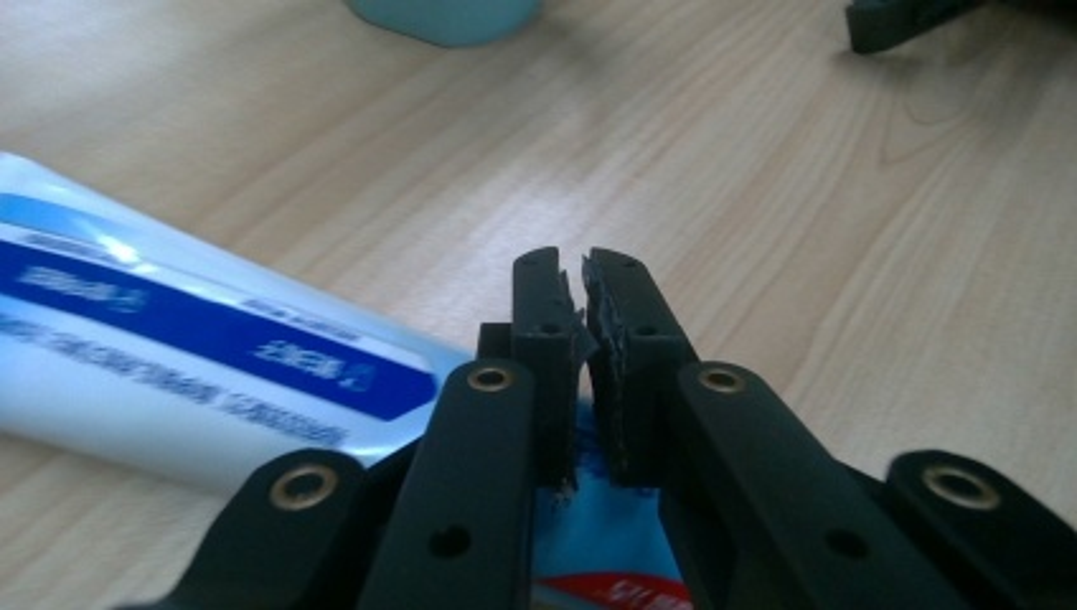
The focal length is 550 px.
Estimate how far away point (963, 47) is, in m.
0.222
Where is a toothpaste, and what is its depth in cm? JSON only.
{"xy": [189, 367], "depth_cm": 9.7}
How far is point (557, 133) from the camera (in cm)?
16.8
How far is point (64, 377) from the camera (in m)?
0.098
